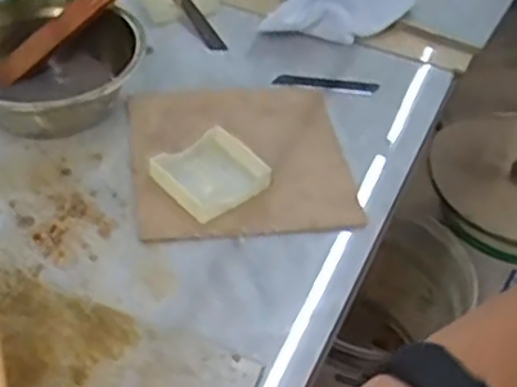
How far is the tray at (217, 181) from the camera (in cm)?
62.4
